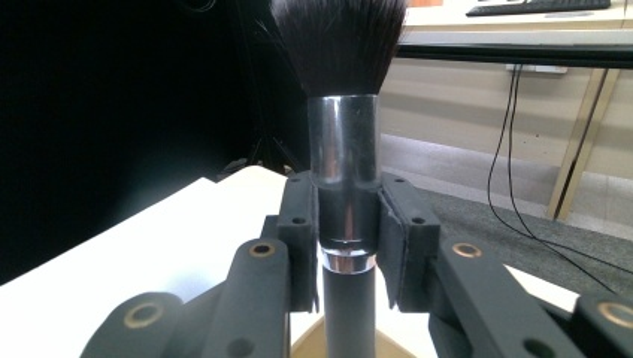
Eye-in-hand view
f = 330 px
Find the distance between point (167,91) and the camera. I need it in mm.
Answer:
1129mm
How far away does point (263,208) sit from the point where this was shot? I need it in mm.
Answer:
459mm
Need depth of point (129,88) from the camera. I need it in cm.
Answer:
102.9cm
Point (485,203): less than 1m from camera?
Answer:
No
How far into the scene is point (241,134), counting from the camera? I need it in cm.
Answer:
142.6cm
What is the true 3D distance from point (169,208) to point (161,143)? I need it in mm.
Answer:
743mm
